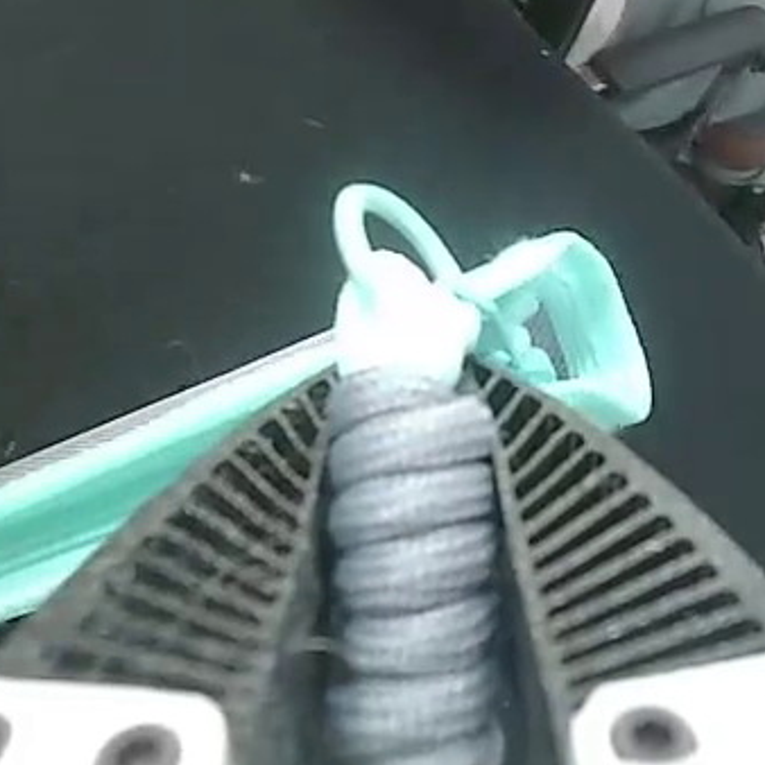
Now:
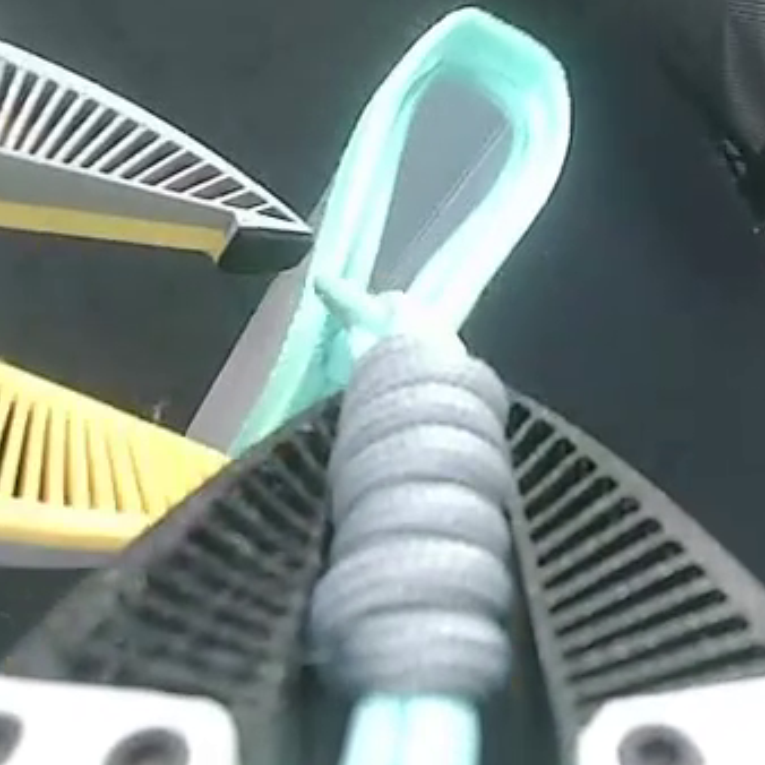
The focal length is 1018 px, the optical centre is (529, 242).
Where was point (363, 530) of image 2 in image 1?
moved
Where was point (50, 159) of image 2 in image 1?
out of view
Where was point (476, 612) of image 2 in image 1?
moved
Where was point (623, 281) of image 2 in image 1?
[405, 137]
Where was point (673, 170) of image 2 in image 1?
[438, 3]
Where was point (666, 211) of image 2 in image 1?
[439, 50]
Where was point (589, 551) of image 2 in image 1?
on the gripper
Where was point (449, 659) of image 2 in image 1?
moved
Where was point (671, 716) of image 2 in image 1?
on the gripper
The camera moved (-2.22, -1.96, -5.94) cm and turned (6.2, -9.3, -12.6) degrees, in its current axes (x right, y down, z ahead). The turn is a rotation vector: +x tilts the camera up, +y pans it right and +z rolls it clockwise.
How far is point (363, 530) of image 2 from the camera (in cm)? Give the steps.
Same point in image 1: it moved, so can't triangulate
Estimated depth ≈ 9.7 cm
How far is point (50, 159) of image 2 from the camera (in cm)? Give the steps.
Same point in image 1: out of view, so can't triangulate
Estimated depth ≈ 17.2 cm
